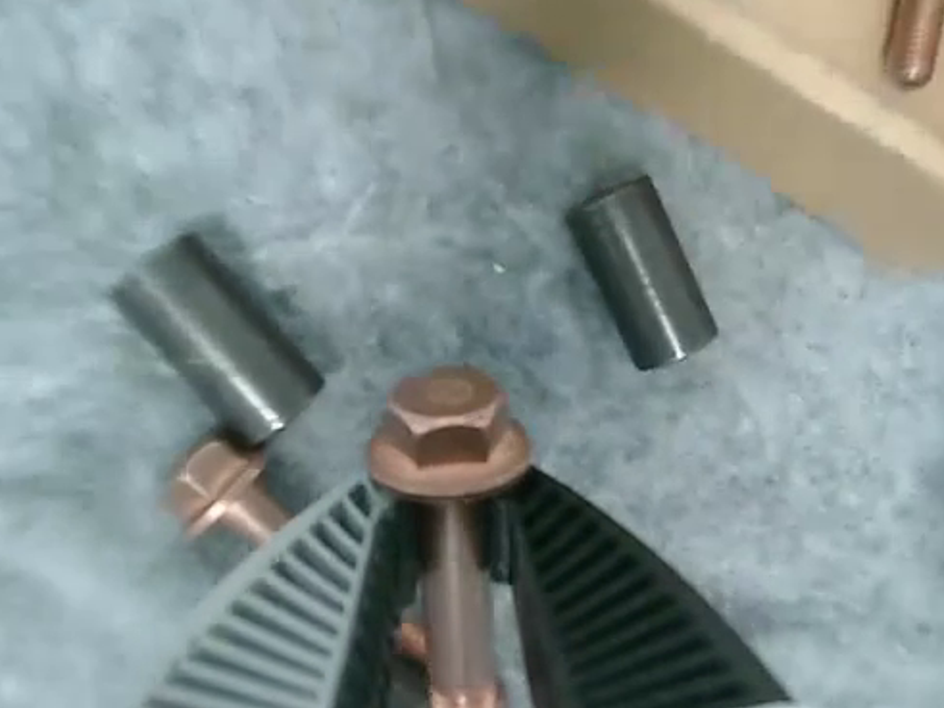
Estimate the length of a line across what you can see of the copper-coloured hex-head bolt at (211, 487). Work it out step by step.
Physical size ≈ 1.6 cm
Edge pixels: (171, 484), (268, 493)
Apparent size = √((268 − 171)² + (493 − 484)²) = 97 px
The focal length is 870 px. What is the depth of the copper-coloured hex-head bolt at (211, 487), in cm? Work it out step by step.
Distance = focal length × physical size ÷ apparent size = 870 × 1.6 ÷ 97 = 14.4 cm
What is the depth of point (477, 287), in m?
0.162
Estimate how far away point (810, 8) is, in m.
0.175
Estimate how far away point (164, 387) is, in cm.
15.5
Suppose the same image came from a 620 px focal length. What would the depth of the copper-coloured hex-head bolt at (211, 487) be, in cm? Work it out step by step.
Distance = focal length × physical size ÷ apparent size = 620 × 1.6 ÷ 97 = 10.2 cm
